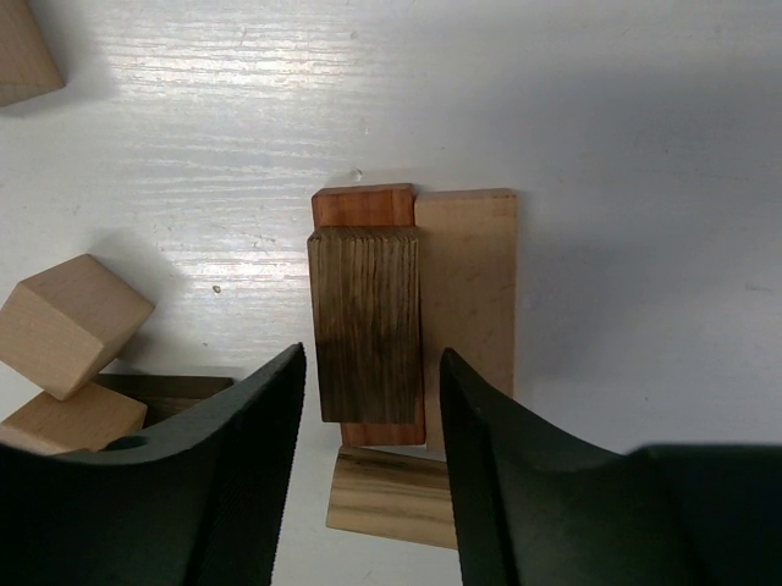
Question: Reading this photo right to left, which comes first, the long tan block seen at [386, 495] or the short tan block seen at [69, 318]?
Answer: The long tan block

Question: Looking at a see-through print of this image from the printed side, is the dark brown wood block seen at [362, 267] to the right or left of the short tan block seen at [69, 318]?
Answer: Right

